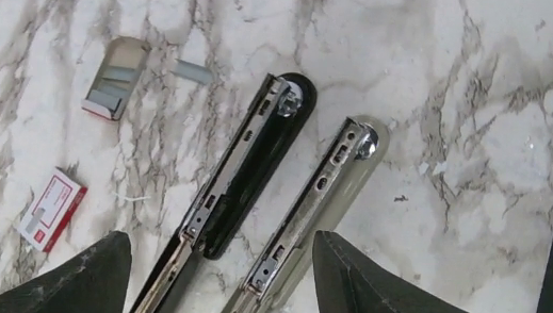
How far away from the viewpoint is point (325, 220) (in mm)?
324

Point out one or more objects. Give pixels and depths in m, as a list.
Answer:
- stapler [259, 165]: 0.344 m

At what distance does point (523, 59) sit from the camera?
32.4 centimetres

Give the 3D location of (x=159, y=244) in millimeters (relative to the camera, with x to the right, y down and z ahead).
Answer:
(-96, 72, 367)

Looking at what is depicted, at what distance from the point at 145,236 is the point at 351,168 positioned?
177 millimetres

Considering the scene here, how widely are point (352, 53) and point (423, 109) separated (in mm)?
70

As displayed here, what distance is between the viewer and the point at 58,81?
44.6 centimetres

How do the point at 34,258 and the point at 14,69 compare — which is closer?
the point at 34,258

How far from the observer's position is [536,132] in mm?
309

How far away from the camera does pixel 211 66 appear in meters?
0.40

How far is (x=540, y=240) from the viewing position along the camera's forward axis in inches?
11.48

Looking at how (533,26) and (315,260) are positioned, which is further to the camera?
(533,26)

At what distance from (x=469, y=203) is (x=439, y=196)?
1.9 centimetres

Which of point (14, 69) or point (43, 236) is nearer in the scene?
point (43, 236)

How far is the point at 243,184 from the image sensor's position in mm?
341

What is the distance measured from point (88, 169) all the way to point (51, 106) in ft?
0.28

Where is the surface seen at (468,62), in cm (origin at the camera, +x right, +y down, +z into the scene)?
(13.3, -6.5, 33.4)

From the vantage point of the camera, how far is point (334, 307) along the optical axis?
11.4 cm
